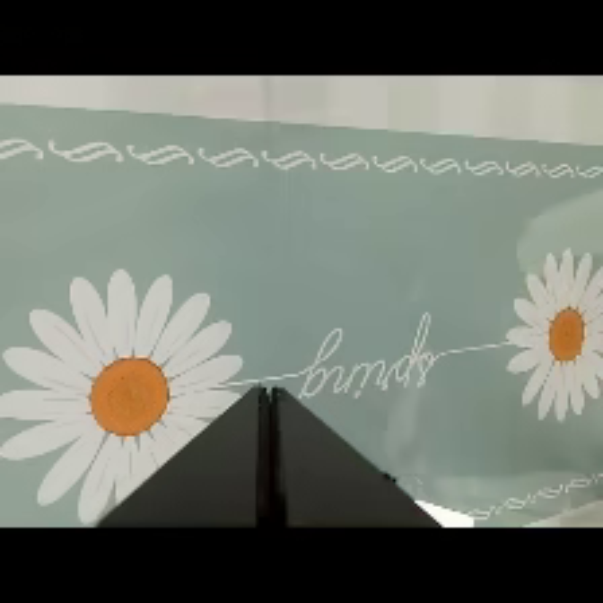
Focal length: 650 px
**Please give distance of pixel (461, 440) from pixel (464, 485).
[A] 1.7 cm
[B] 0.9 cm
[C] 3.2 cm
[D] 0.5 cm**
C

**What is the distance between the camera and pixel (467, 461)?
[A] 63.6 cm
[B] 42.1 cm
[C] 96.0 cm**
B

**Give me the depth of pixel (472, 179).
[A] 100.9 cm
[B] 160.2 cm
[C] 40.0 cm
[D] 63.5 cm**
C

